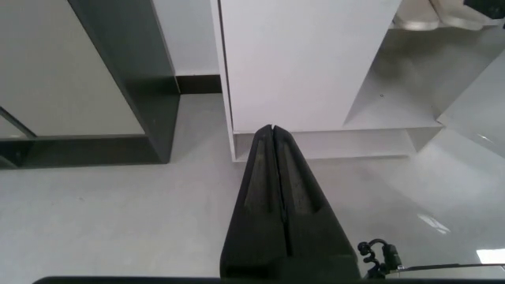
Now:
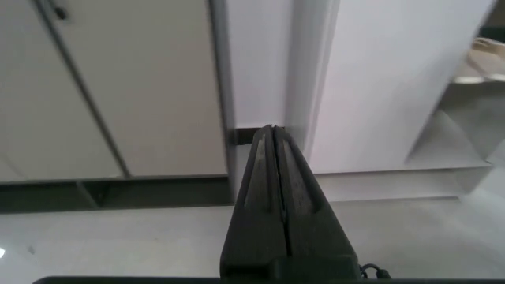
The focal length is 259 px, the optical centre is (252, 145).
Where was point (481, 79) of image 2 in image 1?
[436, 24]
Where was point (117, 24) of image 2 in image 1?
out of view
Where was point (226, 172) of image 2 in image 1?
[143, 131]
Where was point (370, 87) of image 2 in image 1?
[288, 35]
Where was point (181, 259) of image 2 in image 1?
[106, 221]
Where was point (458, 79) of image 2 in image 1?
[409, 25]
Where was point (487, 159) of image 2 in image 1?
[438, 119]
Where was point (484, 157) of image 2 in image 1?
[436, 116]
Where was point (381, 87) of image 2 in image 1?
[302, 35]
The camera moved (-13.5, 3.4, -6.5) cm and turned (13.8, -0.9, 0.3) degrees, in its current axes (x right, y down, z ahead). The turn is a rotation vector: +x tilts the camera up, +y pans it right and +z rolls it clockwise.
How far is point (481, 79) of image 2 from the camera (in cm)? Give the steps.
In image 1: (436, 24)
Lens distortion: small
Corrected for the turn = (436, 24) rotated by (-13.8, 0.9, -0.3) degrees = (427, 92)
Parallax in x = 427 − 481 = -54 px
Pixels from centre = 427 − 252 = 175 px
Depth = (focal length × move right − pixels from centre × move ahead) ÷ parallax = (259 × (-13.5) − 175 × (-6.5)) ÷ (-54) = (-3496.5 − (-1137.5)) ÷ (-54) = -2359 ÷ (-54) = 43.7 cm
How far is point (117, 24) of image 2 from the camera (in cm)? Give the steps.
In image 1: out of view, so can't triangulate
Depth by eye ≈ 32.5 cm
